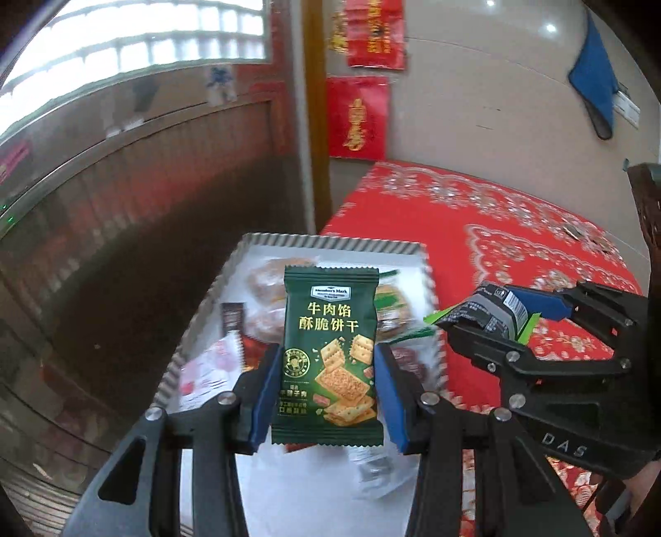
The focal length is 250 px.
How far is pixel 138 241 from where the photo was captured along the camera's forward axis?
28.3 cm

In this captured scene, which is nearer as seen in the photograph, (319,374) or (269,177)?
(319,374)

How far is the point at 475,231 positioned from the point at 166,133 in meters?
0.518

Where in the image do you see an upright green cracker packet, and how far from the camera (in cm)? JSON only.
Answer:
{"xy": [331, 355], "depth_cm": 11.6}

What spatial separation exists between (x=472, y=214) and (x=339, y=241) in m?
0.308

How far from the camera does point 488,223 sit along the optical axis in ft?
1.299

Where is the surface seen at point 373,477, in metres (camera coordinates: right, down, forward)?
(0.031, 0.127, 0.129)

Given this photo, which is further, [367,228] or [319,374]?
[367,228]

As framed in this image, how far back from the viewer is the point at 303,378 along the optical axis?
0.111 meters

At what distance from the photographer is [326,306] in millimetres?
128

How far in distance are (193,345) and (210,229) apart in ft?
0.925

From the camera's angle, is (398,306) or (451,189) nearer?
(398,306)

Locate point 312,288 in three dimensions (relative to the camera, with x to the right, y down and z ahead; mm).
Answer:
(-7, 3, 132)

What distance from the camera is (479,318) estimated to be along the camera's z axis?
0.396 ft

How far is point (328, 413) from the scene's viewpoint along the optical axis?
4.12 inches

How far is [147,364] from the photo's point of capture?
32.3 centimetres

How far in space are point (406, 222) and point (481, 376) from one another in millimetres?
272

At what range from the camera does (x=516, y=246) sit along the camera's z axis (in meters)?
0.346
